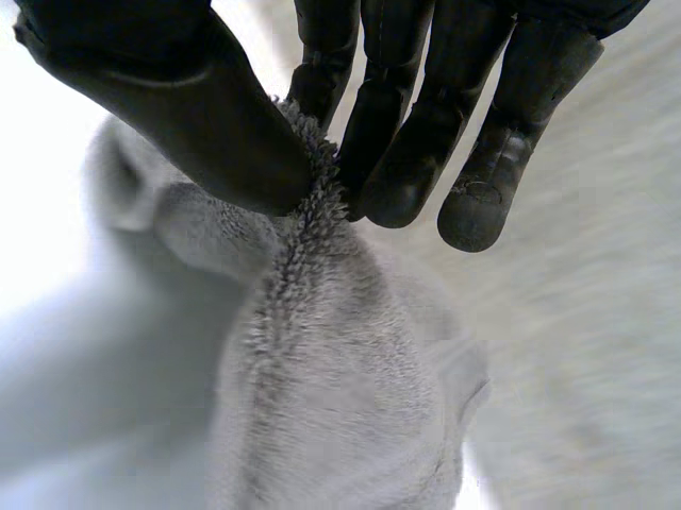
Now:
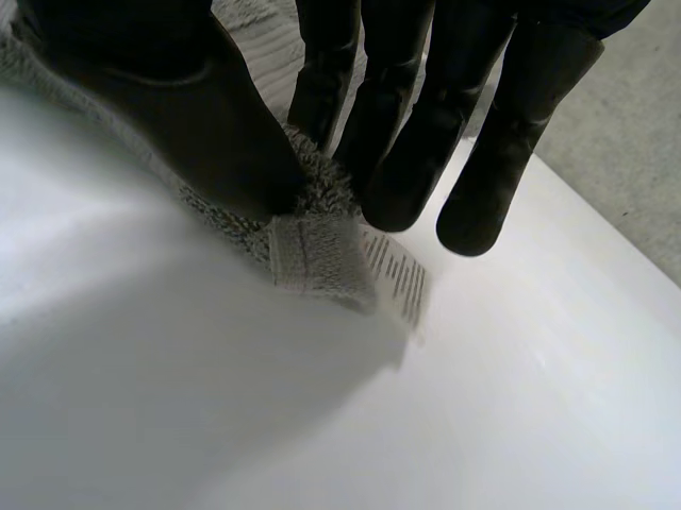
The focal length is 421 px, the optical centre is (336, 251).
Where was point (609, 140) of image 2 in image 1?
[497, 402]
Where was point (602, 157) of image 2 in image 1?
[489, 412]
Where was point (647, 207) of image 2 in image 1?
[509, 464]
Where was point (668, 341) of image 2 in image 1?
out of view
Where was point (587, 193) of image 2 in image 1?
[472, 433]
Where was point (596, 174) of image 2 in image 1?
[481, 422]
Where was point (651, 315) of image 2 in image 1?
out of view
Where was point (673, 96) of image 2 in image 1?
[545, 393]
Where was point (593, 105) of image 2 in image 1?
[493, 371]
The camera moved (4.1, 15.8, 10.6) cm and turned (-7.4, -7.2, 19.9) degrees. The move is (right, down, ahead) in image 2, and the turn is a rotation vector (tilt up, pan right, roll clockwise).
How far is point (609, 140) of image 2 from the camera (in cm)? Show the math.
Same point in image 1: (497, 402)
Lens distortion: small
Without the rotation = (497, 402) rotated by (7.4, 7.2, -19.9) degrees = (589, 277)
Shift in y = 277 - 140 = 137 px
Pixels from centre = 277 - 251 = 26 px
Depth = (focal length * move down - pixels from centre * move ahead) / shift = (421 * 15.8 - 26 * 10.6) / 137 = (6651.8 - 275.6) / 137 = 6376.2 / 137 = 46.5 cm
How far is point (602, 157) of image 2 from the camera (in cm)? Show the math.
Same point in image 1: (489, 412)
Lens distortion: small
Without the rotation = (489, 412) rotated by (7.4, 7.2, -19.9) degrees = (584, 290)
Shift in y = 290 - 157 = 133 px
Pixels from centre = 290 - 251 = 39 px
Depth = (focal length * move down - pixels from centre * move ahead) / shift = (421 * 15.8 - 39 * 10.6) / 133 = (6651.8 - 413.4) / 133 = 6238.4 / 133 = 46.9 cm
